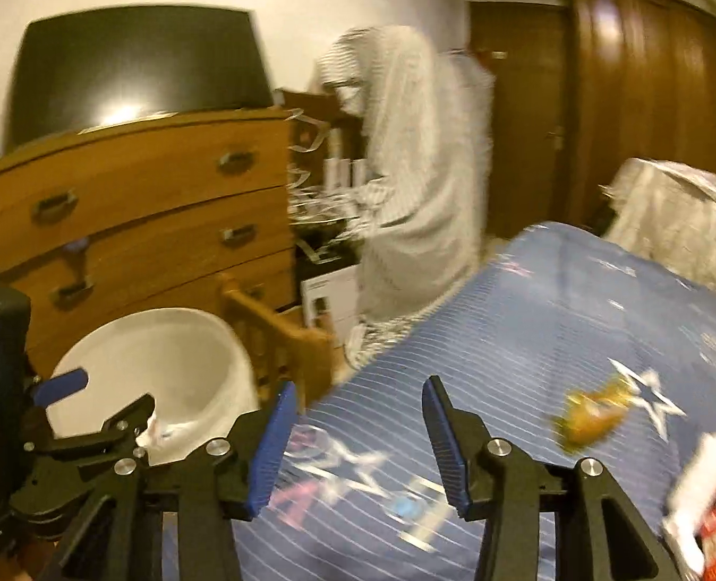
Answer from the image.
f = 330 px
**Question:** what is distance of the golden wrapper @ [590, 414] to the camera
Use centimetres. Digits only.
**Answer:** 23.1

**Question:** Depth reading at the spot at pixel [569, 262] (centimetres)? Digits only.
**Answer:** 68.4

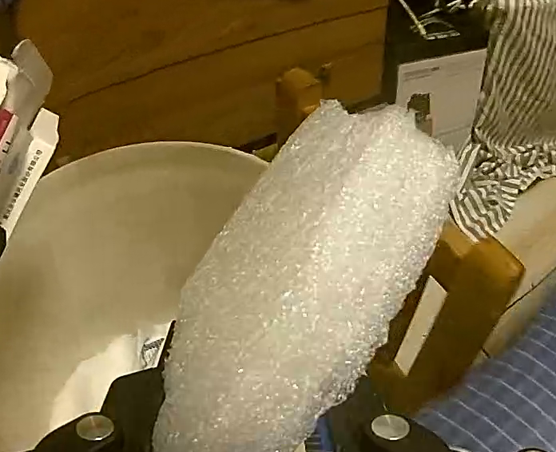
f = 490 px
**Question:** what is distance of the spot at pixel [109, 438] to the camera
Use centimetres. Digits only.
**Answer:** 7.5

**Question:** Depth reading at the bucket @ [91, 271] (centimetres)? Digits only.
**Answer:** 37.3

